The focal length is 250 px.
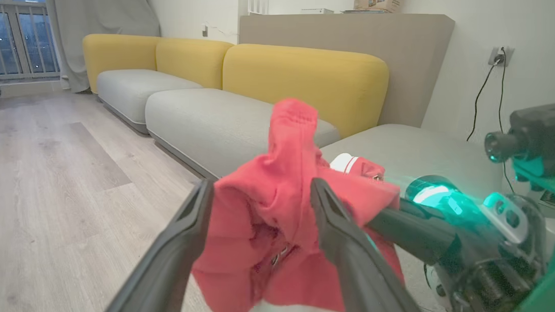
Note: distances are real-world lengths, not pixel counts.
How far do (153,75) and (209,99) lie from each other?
3.241 ft

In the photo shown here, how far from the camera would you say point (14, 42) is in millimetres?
2469

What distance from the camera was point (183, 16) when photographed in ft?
8.588

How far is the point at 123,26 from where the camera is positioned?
9.241ft

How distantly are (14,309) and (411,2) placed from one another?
2139 millimetres

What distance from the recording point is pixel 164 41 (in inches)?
98.12

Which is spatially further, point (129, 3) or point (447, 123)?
point (129, 3)

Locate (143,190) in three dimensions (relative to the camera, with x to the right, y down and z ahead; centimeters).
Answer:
(-64.3, 16.4, 116.1)

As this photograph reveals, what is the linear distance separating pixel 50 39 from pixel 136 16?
1.026 m

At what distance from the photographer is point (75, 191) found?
3.620ft

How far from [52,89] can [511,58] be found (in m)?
4.075

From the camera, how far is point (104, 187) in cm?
114.6

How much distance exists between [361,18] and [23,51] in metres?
3.536

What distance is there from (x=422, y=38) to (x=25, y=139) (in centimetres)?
246.4

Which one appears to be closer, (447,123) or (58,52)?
(447,123)

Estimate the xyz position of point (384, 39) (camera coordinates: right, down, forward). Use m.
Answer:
(0.576, -0.625, 1.342)

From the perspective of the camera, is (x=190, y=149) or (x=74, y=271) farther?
(x=190, y=149)

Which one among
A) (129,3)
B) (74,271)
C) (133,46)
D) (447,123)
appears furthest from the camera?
(129,3)

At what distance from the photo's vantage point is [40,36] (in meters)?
2.618

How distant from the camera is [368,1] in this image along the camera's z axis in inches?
58.26

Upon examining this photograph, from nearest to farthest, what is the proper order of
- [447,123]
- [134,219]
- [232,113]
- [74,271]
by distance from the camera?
[74,271], [134,219], [232,113], [447,123]

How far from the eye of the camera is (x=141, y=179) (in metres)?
1.251

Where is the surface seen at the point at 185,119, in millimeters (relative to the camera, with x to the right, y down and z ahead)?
(-469, -186, 1253)
